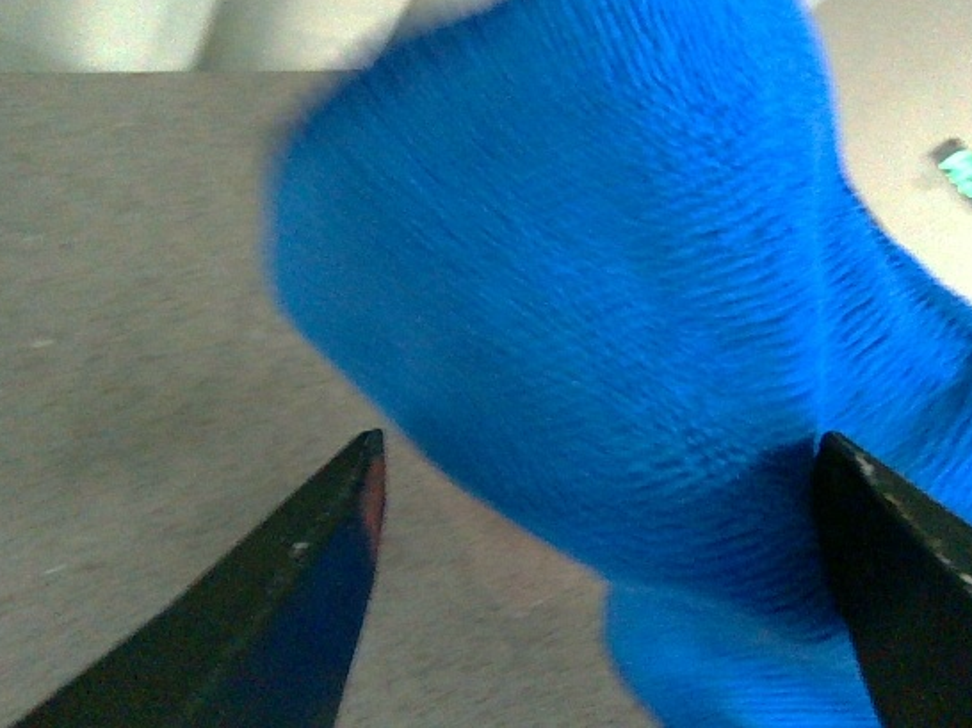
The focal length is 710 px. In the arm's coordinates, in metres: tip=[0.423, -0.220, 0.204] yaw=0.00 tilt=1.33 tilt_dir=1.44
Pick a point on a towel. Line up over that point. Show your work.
Towel: pixel (636, 283)
Where the gripper would land: (590, 460)
Offset right in the picture ≈ -0.007 m, ignoring height (the point only appears right of the landing spot because of the viewpoint)
Offset up in the picture ≈ 0.011 m
Picture right, in the arm's axes = (cos(yaw), sin(yaw)) = (cos(0.00), sin(0.00)) = (1.000, 0.000)
Picture up, in the arm's axes = (-sin(yaw), cos(yaw)) = (0.000, 1.000)
Move = offset right * picture right + offset up * picture up = -0.007 * (1.000, 0.000) + 0.011 * (0.000, 1.000) = (-0.007, 0.011) m
Target = tip + move = (0.423, -0.220) + (-0.007, 0.011) = (0.416, -0.209) m
Length of the move = sqrt((-0.007)^2 + 0.011^2) = 0.013 m
Lined up before the move (within 0.02 m)? 0.013 < 0.02, so yes
